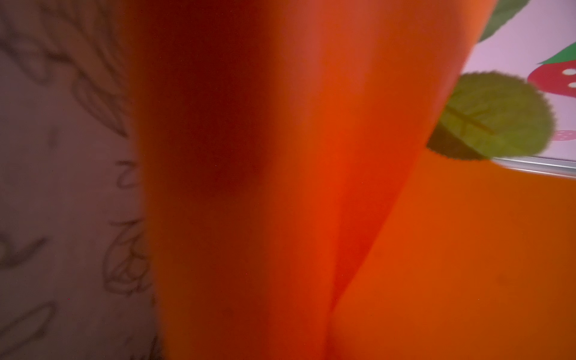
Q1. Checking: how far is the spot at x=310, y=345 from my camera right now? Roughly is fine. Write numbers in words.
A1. Seven centimetres

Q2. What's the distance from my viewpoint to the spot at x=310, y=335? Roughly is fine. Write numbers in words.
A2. Seven centimetres

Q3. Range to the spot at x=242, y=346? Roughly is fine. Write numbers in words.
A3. Six centimetres

